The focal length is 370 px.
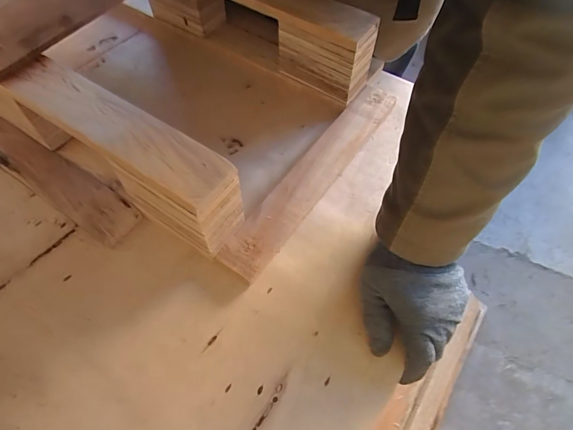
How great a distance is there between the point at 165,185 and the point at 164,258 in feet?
0.40

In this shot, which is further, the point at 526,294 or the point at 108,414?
the point at 526,294

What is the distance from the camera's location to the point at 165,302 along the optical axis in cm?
39.7

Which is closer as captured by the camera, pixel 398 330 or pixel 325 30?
pixel 398 330

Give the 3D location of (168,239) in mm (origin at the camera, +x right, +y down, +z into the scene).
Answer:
(-137, 28, 432)

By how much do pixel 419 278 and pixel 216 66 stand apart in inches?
17.45

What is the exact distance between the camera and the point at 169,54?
0.61 meters

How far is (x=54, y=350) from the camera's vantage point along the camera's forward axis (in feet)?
1.21

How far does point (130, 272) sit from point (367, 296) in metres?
0.26

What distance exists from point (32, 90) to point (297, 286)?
0.35 m

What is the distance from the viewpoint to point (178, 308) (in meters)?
0.39

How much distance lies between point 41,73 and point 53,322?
268 mm

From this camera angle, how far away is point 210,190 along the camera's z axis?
13.04 inches

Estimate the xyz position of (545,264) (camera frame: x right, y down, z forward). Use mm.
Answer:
(754, 144, 1080)

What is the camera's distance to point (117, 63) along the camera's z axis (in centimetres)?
59.9

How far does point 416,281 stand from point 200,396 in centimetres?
23.1

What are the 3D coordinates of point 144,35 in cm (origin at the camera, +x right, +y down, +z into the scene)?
(-24.0, -30.2, 62.8)

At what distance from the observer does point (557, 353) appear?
96.7 centimetres

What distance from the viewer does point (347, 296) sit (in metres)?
0.40

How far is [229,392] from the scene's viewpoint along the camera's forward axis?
1.158 feet

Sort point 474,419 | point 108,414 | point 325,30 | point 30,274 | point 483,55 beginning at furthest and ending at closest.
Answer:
point 474,419 → point 325,30 → point 30,274 → point 108,414 → point 483,55

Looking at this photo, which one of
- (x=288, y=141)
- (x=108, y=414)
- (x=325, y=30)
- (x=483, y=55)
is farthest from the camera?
(x=288, y=141)

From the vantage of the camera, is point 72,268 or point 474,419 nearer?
point 72,268
